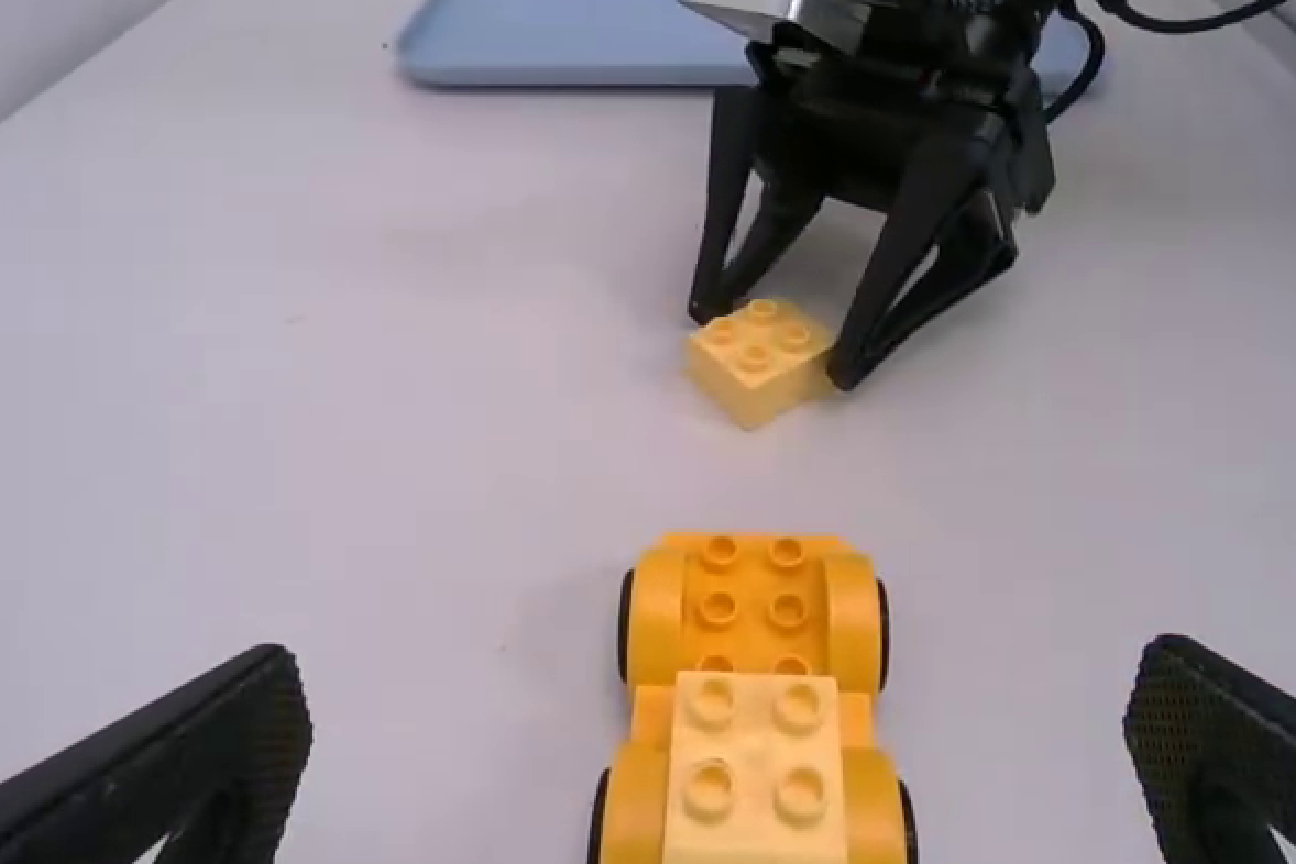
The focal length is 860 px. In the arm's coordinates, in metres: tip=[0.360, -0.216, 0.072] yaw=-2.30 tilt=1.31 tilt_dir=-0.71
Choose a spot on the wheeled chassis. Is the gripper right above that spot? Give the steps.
Wheeled chassis: at (753, 612)
Where the gripper would land: below the picture
Offset right in the picture ≈ 0.002 m
Offset up in the picture ≈ 0.065 m
Picture right, in the arm's axes = (cos(yaw), sin(yaw)) = (cos(-2.30), sin(-2.30)) = (-0.666, -0.746)
Picture up, in the arm's axes = (-sin(yaw), cos(yaw)) = (0.746, -0.666)
Move = offset right × picture right + offset up × picture up = 0.002 × (-0.666, -0.746) + 0.065 × (0.746, -0.666) = (0.047, -0.045) m
New position = tip + move = (0.360, -0.216) + (0.047, -0.045) = (0.407, -0.261) m
Length of the move = √(0.047² + (-0.045)²) = 0.065 m
Lined up (within 0.02 m)? 0.065 ≥ 0.02, so no
